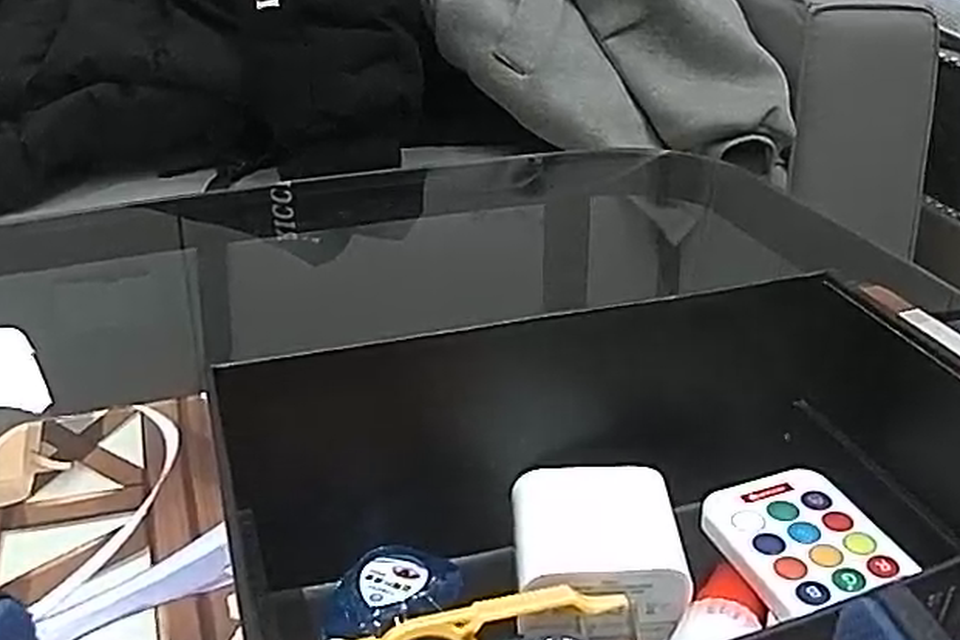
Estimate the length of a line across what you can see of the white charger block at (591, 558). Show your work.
Actual size ≈ 4.2 cm
Opposite edges: (515, 564), (686, 552)
Size in pixels = √((686 − 515)² + (564 − 552)²) = 171 px
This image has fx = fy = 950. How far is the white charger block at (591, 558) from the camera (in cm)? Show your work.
Depth = focal length × actual size ÷ size in pixels = 950 × 4.2 ÷ 171 = 23.3 cm
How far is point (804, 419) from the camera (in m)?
0.27
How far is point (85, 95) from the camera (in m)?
0.80
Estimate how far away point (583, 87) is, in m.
0.89
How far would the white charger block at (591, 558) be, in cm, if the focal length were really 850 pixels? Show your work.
Depth = focal length × actual size ÷ size in pixels = 850 × 4.2 ÷ 171 = 20.9 cm
